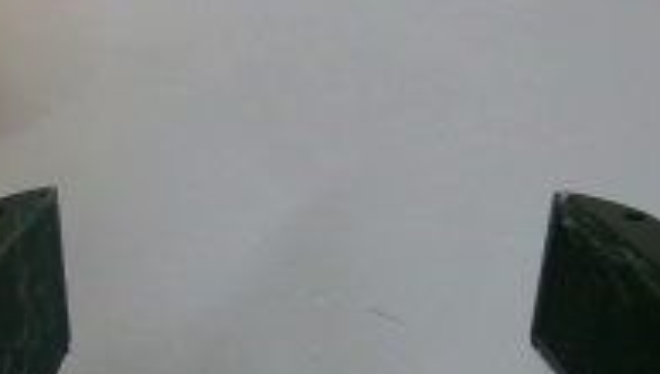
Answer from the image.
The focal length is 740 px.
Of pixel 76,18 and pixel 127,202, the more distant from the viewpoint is pixel 76,18.
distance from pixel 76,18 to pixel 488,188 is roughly 11.4 centimetres
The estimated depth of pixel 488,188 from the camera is 19.2 centimetres.
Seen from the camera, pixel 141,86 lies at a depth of 18.2 centimetres.
